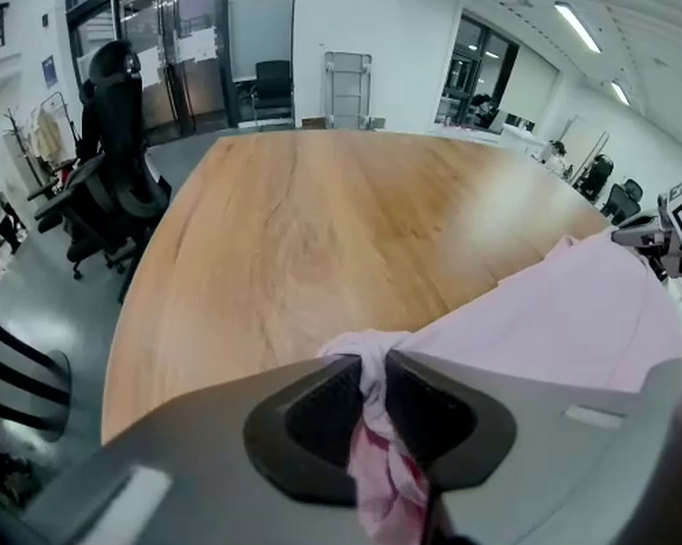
**Question:** Could you estimate how far point 469,78 is from the camera?
a. 245.3 cm
b. 525.8 cm
**Answer:** a.

**Question:** Now find how far point 394,329 is from point 535,235.
a. 3.7 cm
b. 13.9 cm
c. 7.1 cm
d. 26.9 cm
**Answer:** d.

**Question:** If I'm looking through this camera, how far away is point 509,196?
a. 28.4 cm
b. 13.4 cm
c. 19.5 cm
d. 41.2 cm
**Answer:** a.

**Question:** Depth to point 394,329, please.
a. 14.9 cm
b. 30.3 cm
c. 3.6 cm
d. 7.3 cm
**Answer:** a.

